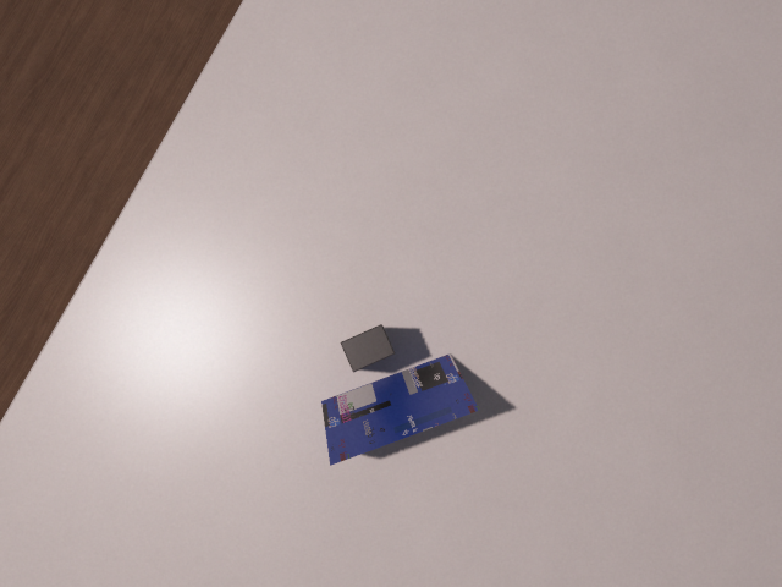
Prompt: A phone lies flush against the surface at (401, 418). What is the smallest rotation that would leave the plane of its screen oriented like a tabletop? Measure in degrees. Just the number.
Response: 67

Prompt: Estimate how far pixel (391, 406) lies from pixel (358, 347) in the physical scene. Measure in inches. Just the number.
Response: 2.2

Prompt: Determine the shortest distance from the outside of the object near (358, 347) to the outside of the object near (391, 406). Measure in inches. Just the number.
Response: 0.5

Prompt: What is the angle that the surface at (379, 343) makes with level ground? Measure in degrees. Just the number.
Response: 0

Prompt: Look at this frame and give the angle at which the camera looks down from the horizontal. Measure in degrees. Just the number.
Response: 86

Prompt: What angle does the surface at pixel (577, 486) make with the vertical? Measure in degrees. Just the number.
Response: 90

